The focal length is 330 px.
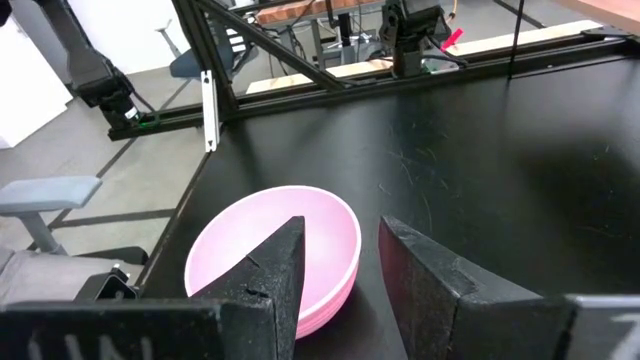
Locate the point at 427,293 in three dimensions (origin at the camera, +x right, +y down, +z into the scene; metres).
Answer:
(0.025, 0.026, 0.073)

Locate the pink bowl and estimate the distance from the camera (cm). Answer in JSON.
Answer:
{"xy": [325, 248], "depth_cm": 31.9}

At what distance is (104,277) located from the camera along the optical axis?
1.027 ft

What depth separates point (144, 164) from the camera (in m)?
2.45

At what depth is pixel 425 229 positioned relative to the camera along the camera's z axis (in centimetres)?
34.7

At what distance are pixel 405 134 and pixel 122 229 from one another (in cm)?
188.7

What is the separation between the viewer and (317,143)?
0.53m

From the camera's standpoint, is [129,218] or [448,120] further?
[129,218]

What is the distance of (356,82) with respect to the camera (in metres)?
0.63

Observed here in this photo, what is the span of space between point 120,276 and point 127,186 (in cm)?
221.5

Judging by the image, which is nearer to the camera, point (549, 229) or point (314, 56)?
point (549, 229)

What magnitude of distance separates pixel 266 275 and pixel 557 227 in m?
0.35

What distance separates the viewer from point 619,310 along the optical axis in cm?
3.6

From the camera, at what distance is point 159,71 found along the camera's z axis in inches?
157.11

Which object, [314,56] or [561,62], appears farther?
[314,56]

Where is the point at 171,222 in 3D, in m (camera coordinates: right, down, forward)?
(-0.202, 0.060, 0.447)

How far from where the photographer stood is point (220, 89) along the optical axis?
0.63 meters

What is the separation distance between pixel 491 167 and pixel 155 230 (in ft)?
5.93
